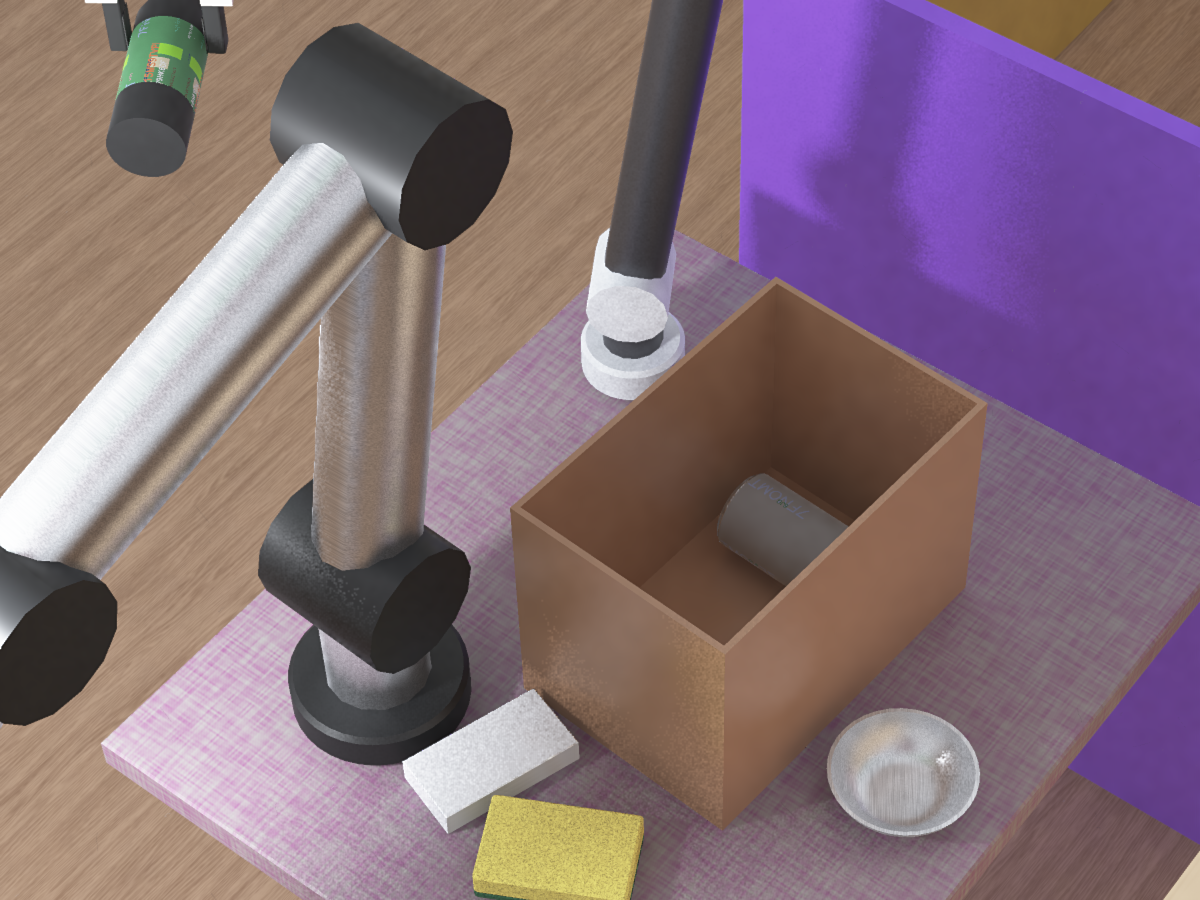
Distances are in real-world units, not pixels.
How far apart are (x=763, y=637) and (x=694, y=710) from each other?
84 mm

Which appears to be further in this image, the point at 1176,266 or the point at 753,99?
the point at 753,99

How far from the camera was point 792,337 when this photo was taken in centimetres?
217.3

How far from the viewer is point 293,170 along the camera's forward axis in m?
1.77

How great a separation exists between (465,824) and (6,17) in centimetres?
195.8

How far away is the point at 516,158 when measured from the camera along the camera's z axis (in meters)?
3.52

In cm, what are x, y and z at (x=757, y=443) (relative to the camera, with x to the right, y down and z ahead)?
(12.7, -0.5, 226.5)

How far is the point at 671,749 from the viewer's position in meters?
2.06

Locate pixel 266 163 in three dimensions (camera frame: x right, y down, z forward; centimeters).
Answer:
(-41.8, -35.9, 352.3)

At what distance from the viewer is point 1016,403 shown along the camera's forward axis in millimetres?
2578

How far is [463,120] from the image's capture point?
5.746 feet

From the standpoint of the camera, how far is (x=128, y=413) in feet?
5.71

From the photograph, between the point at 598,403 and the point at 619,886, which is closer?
the point at 619,886

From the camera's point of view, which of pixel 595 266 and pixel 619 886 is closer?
pixel 619 886

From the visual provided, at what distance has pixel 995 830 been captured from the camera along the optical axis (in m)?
2.08

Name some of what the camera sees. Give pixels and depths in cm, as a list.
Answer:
- sponge [556, 852]: 204.4 cm
- box [491, 760]: 210.3 cm

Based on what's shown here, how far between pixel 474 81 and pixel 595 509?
5.271ft

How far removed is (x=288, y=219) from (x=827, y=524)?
603 millimetres
